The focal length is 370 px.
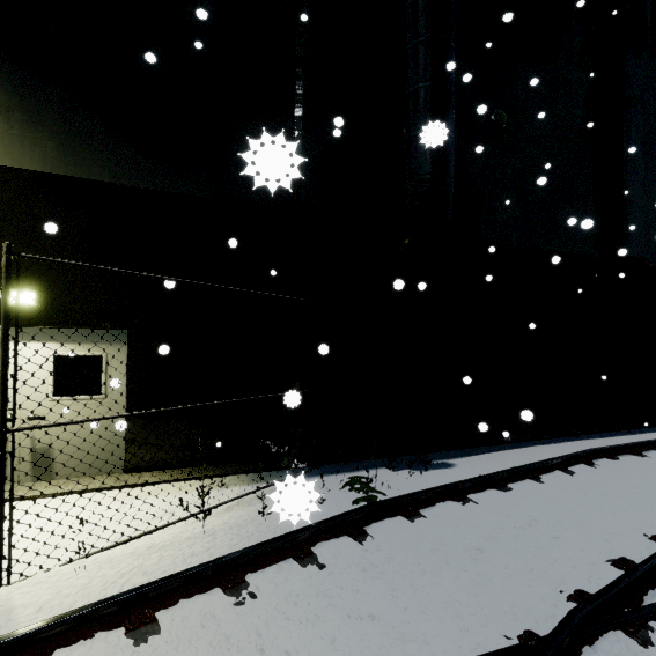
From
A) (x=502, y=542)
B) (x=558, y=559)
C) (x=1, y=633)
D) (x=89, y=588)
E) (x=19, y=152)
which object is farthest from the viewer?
(x=19, y=152)

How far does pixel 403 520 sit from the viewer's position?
14.0 ft

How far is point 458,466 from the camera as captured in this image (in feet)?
21.3

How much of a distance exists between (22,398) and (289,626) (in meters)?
5.64

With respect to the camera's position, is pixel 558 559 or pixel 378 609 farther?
pixel 558 559

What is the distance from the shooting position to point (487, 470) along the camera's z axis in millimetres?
6181

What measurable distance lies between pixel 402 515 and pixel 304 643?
2174mm

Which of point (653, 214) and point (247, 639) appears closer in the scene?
point (247, 639)

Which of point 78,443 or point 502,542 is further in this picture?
point 78,443

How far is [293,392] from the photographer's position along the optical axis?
11.1ft

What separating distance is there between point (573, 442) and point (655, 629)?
7.10 metres

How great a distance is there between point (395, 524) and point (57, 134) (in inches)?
304

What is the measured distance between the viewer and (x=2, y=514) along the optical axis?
3.12 meters

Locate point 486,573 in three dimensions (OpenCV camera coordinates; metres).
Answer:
(1.40, 2.19, 3.28)

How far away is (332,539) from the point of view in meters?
3.76

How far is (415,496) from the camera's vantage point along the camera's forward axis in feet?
15.0

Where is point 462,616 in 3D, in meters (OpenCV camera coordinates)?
(1.00, 2.17, 2.76)

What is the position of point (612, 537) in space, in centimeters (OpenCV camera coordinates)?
(304, 226, 401)

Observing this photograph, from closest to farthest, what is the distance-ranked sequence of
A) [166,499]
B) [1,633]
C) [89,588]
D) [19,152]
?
[1,633] < [89,588] < [166,499] < [19,152]

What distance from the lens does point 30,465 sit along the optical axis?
5.70 m

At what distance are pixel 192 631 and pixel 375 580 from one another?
4.94ft

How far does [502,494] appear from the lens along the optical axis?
5.17 metres

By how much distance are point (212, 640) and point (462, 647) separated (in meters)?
1.69
